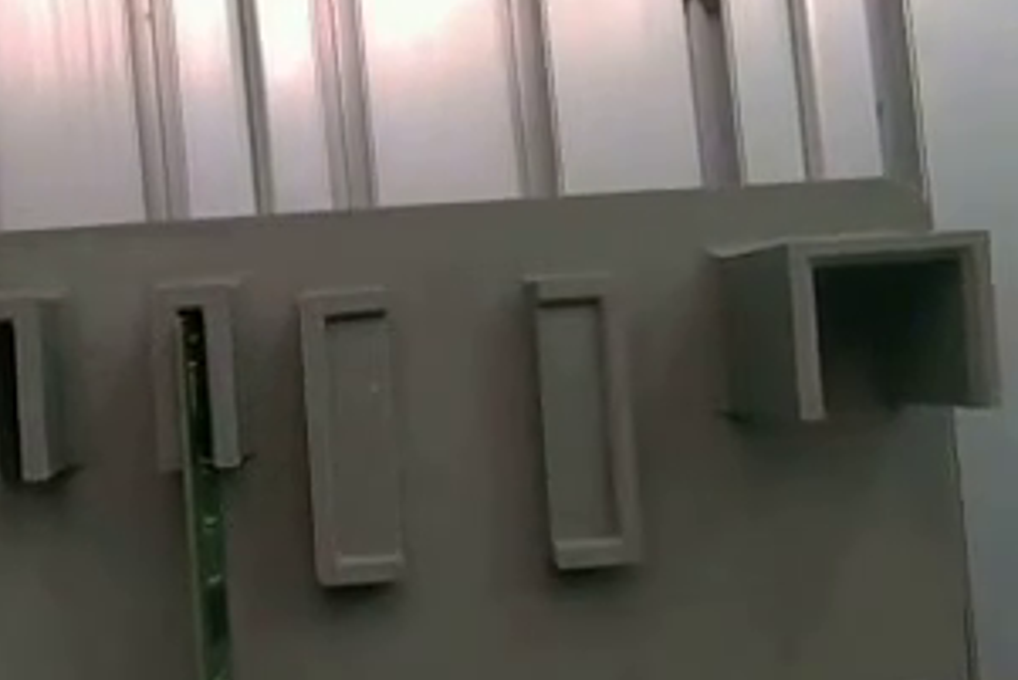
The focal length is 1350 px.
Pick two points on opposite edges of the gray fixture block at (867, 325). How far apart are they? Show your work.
Actual size ≈ 4.8 cm
Endpoints: (730, 335), (993, 316)
Size in pixels = √((993 − 730)² + (335 − 316)²) = 264 px
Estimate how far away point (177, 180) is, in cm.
28.8
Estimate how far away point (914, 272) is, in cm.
26.0
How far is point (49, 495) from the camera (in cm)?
27.4
